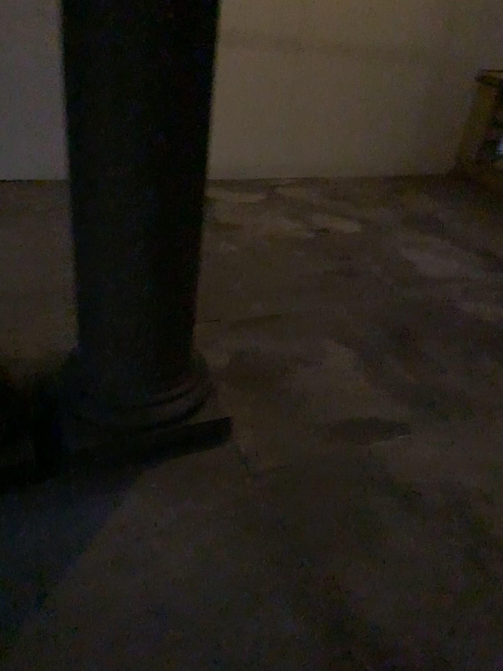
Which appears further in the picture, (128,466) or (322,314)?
(322,314)

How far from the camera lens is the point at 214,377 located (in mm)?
2389

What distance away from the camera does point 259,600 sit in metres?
1.55

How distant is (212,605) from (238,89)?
3.92 metres

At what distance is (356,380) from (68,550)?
1.41 m

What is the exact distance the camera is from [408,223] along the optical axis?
14.5ft

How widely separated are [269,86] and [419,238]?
1731 mm

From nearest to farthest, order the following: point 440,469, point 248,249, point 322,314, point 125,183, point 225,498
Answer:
point 125,183
point 225,498
point 440,469
point 322,314
point 248,249

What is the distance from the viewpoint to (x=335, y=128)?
493cm

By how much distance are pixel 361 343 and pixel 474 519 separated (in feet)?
3.56

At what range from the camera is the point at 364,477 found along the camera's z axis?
201cm

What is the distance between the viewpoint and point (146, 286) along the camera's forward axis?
5.61ft

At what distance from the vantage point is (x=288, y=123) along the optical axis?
15.4 ft

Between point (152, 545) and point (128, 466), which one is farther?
point (128, 466)

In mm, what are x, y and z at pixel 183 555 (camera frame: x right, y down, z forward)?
(-199, 674, 1646)

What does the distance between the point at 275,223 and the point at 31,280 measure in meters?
1.82

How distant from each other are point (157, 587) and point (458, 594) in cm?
88

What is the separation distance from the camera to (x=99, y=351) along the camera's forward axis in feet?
6.05

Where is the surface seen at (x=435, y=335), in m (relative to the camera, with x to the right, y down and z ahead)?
(0.97, 0.04, 2.93)

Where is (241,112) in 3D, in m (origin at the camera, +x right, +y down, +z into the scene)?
(-0.08, -1.74, 4.50)

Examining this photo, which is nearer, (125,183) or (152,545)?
(125,183)

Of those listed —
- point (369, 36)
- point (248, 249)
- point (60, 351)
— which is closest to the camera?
point (60, 351)

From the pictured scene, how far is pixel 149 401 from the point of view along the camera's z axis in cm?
191
